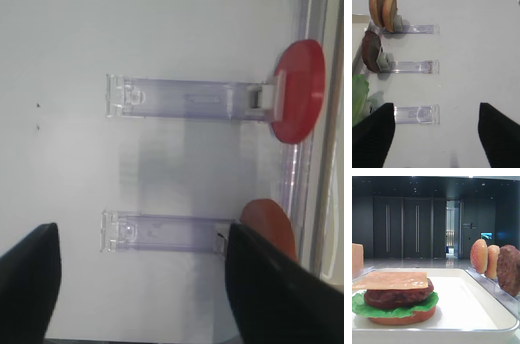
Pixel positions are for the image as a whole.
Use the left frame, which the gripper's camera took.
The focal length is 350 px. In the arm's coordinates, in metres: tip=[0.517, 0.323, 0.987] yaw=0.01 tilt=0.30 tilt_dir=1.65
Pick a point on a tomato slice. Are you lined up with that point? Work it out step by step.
Tomato slice: pixel (297, 90)
Going straight down, the gripper lands at: (144, 170)
Gap right in the picture ~ 0.113 m
Gap up in the picture ~ 0.065 m
Picture right, in the arm's axes = (cos(yaw), sin(yaw)) = (cos(0.01), sin(0.01)) = (1.000, 0.010)
Picture up, in the arm's axes = (-sin(yaw), cos(yaw)) = (-0.010, 1.000)
Move = gap right * picture right + gap up * picture up = 0.113 * (1.000, 0.010) + 0.065 * (-0.010, 1.000) = (0.112, 0.066) m
Target = tip + move = (0.517, 0.323) + (0.112, 0.066) = (0.629, 0.389) m
Length of the move = sqrt(0.112**2 + 0.066**2) = 0.130 m
Lined up (within 0.02 m)? 0.130 >= 0.02, so no
